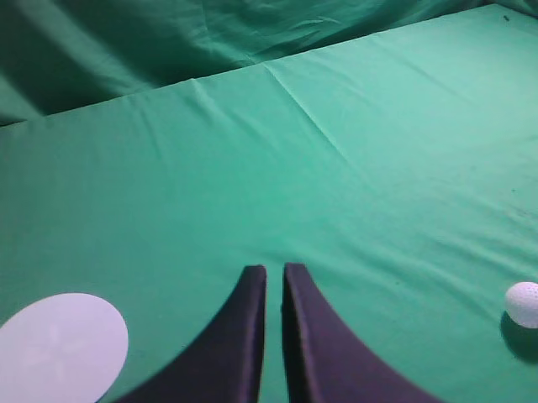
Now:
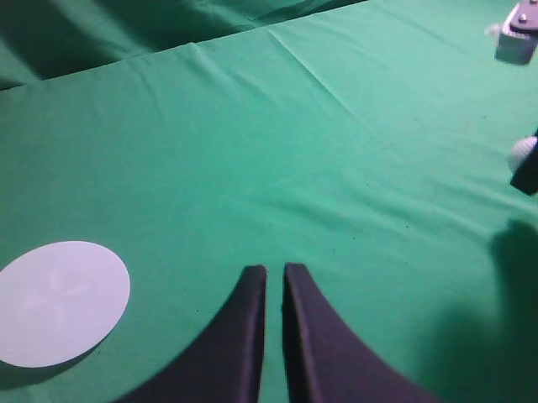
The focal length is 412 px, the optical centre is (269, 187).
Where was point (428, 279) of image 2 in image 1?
[415, 340]
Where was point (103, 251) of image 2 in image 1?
[101, 304]
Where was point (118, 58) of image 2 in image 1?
[120, 94]
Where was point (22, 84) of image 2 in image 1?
[23, 120]
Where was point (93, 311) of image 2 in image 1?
[91, 367]
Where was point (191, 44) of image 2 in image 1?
[191, 80]
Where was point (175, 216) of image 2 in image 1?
[172, 266]
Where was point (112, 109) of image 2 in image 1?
[112, 149]
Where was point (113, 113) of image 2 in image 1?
[114, 153]
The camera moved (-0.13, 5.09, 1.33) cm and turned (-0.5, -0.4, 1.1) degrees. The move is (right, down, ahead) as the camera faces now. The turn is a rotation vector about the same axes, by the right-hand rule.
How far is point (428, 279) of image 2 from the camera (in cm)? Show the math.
Match in image 1: (415, 340)
Lens distortion: small
With the camera's turn undone = (415, 340) rotated by (0.5, 0.4, -1.1) degrees = (421, 333)
Parallax in y = 333 - 279 = 54 px
Pixels from centre = 333 - 187 = 146 px
Depth = (focal length × move down - pixels from centre × move ahead) / parallax = (412 × 5.09 - 146 × 1.33) / 54 = (2097.08 - 194.18) / 54 = 1902.9 / 54 = 35.2 cm
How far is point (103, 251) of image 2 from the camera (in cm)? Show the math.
Match in image 1: (101, 304)
Lens distortion: small
With the camera's turn undone = (101, 304) rotated by (0.5, 0.4, -1.1) degrees = (107, 303)
Parallax in y = 303 - 251 = 52 px
Pixels from centre = 303 - 187 = 116 px
Depth = (focal length × move down - pixels from centre × move ahead) / parallax = (412 × 5.09 - 116 × 1.33) / 52 = (2097.08 - 154.28) / 52 = 1942.8 / 52 = 37.4 cm
